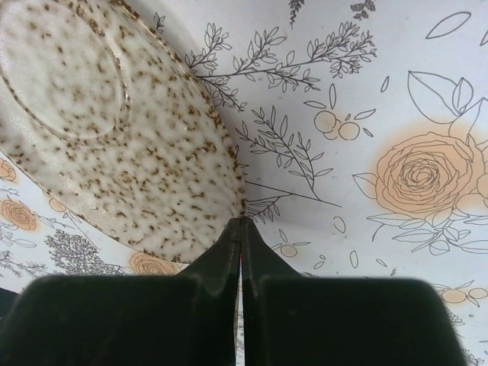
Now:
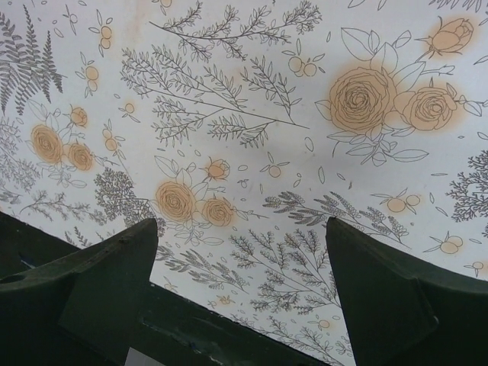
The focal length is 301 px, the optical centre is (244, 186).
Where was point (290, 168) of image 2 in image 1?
[311, 248]
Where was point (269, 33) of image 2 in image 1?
[283, 73]
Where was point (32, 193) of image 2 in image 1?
out of view
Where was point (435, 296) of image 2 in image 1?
on the gripper
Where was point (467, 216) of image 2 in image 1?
out of view
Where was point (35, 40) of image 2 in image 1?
out of view
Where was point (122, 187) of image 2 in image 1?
[83, 252]
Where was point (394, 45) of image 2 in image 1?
out of view
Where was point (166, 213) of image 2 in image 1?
hidden
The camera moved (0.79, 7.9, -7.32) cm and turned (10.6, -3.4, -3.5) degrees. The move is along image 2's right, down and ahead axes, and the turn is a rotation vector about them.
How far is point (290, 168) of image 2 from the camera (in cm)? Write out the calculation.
Same point in image 1: (311, 248)
Lens distortion: small
Corrected for the turn = (311, 248) rotated by (-10.6, 3.4, 3.5) degrees = (329, 316)
Disparity in y = 316 - 168 = 148 px
Pixels from centre = 316 - 186 = 130 px
Depth = (focal length * move down - pixels from centre * move ahead) / disparity = (301 * 7.9 - 130 * (-7.32)) / 148 = (2377.9 - (-951.6)) / 148 = 3329.5 / 148 = 22.5 cm
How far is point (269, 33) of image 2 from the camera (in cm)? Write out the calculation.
Same point in image 1: (283, 73)
Lens distortion: small
Corrected for the turn = (283, 73) rotated by (-10.6, 3.4, 3.5) degrees = (304, 135)
Disparity in y = 135 - 33 = 102 px
Pixels from centre = 135 - 186 = -51 px
Depth = (focal length * move down - pixels from centre * move ahead) / disparity = (301 * 7.9 - (-51) * (-7.32)) / 102 = (2377.9 - 373.32) / 102 = 2004.58 / 102 = 19.7 cm
